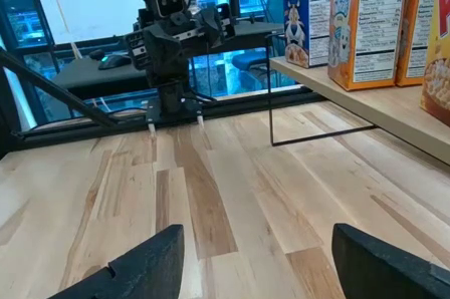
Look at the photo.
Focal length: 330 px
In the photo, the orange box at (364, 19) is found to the right of the gripper.
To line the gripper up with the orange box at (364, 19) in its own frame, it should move 0.097 m to the right and 0.086 m up.
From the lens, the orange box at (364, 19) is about 0.264 m away.
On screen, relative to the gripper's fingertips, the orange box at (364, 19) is higher.
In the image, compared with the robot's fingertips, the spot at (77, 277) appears lower.
